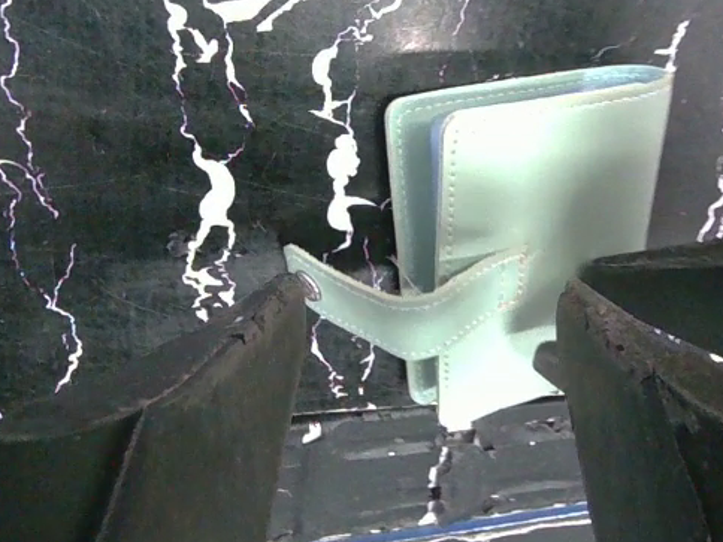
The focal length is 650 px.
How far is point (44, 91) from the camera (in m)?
0.15
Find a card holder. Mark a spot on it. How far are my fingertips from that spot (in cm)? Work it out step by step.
Where the fingertips would meet: pixel (427, 289), depth ≈ 14.9 cm
Card holder: pixel (522, 154), depth ≈ 16.9 cm
Ahead = object depth - fingertip depth = 16.9 - 14.9 = 2.0 cm
Right of the fingertips ≈ 2.4 cm
Down from the fingertips ≈ -3.3 cm
Distance = √(ahead² + right² + down²) = √(2.0² + 2.4² + (-3.3)²) = 4.5 cm
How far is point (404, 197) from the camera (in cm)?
18.2
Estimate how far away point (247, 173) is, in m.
0.17
